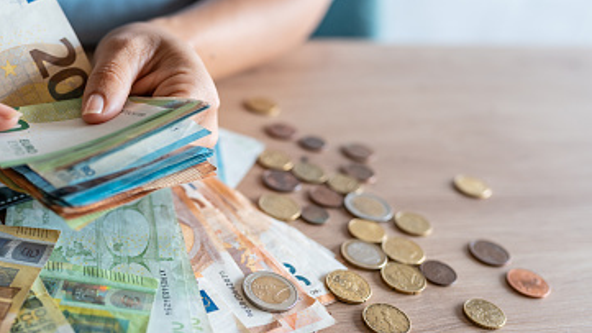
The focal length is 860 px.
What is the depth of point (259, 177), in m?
0.462
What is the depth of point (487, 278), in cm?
41.3
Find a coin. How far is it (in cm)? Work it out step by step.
Location: (269, 291)
Endpoints: (243, 284), (297, 299)
Apparent span = sqrt((297 - 243)**2 + (299 - 284)**2) = 56 px
Real span ~ 2.5 cm
Depth = focal length * real span / apparent span = 860 * 2.5 / 56 = 38.4 cm
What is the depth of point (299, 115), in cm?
53.3
